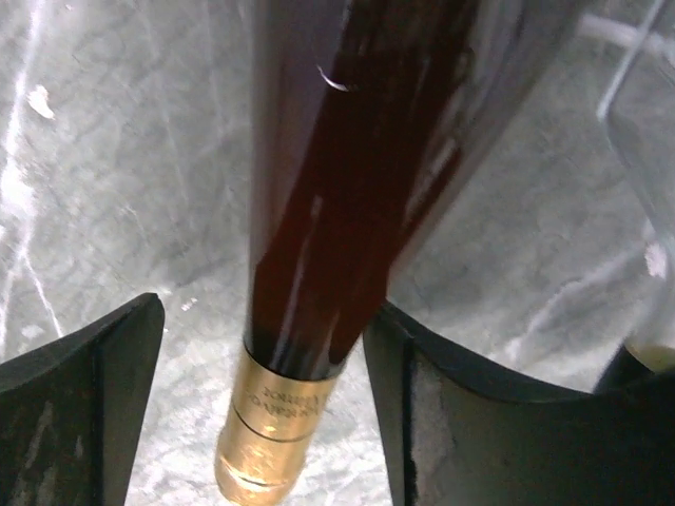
Query: Would sliding the dark wine bottle near (397, 78) a little leftward in the image bring it nearer to the gold foil cap near (275, 410)?
Result: yes
Query: Using only one horizontal arrow key, which one, right or left, walks a crosshair from the gold foil cap near (275, 410) onto the dark wine bottle near (397, 78)?
Result: right
